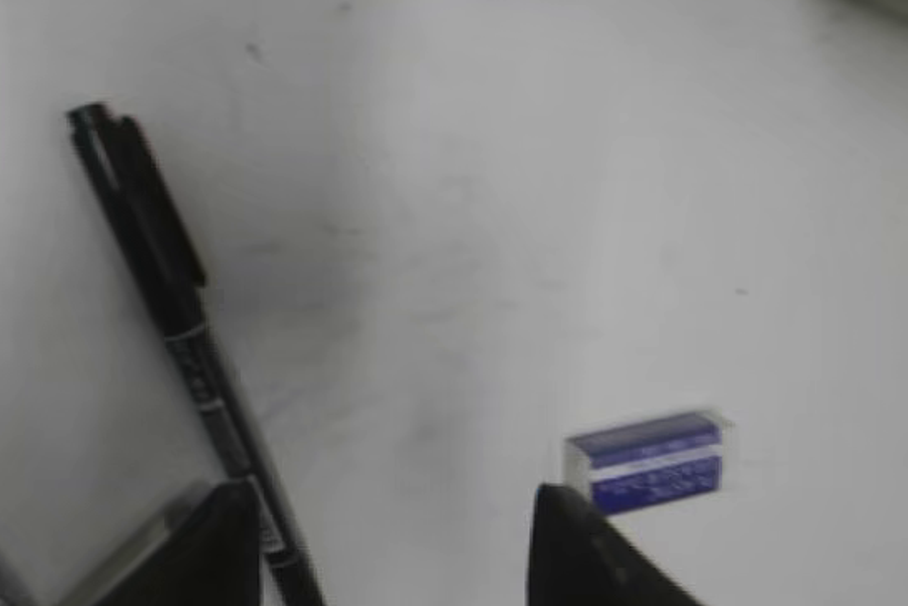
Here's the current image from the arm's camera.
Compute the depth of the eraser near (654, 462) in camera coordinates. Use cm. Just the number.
22.6
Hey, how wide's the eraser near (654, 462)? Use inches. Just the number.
0.9
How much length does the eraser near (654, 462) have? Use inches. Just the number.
1.9
